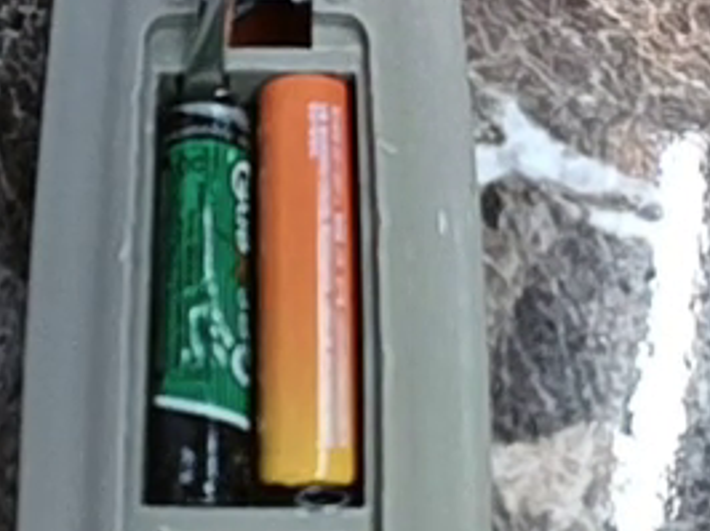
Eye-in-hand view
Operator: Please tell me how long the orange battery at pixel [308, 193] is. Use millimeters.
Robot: 43 millimetres
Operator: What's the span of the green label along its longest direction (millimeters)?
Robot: 29 millimetres
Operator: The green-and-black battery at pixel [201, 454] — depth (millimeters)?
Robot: 87 millimetres
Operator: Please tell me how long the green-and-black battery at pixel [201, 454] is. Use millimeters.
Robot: 42 millimetres
